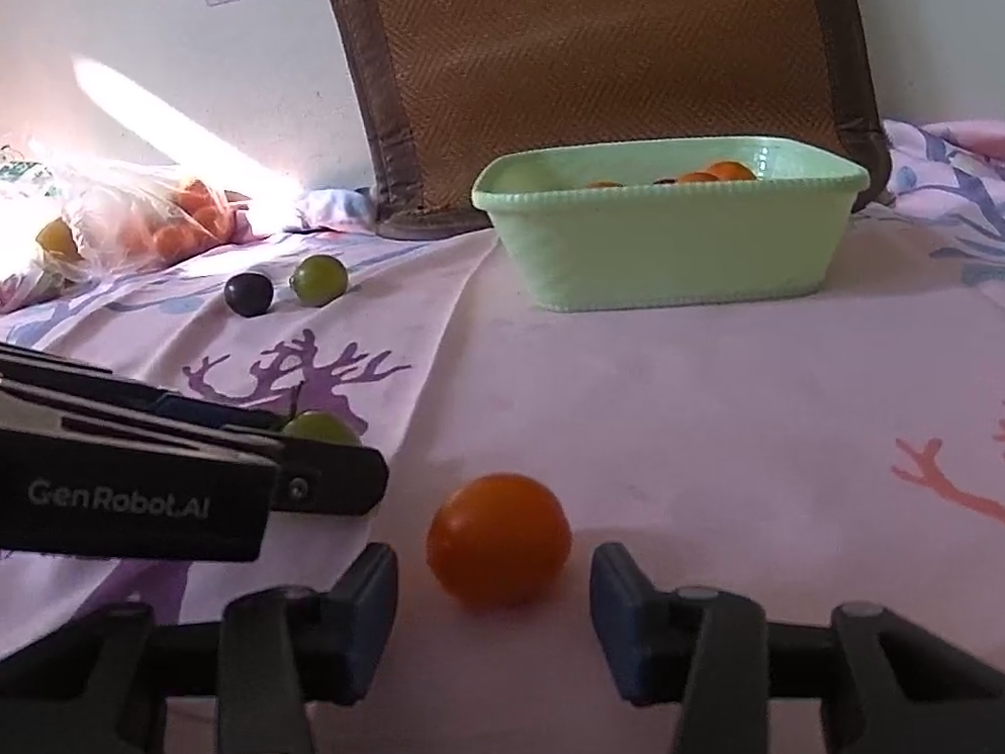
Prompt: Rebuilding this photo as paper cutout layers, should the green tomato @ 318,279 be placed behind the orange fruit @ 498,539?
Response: yes

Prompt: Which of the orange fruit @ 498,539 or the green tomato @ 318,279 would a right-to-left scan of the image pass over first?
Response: the orange fruit

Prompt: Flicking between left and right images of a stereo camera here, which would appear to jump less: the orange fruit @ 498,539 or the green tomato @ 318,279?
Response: the green tomato

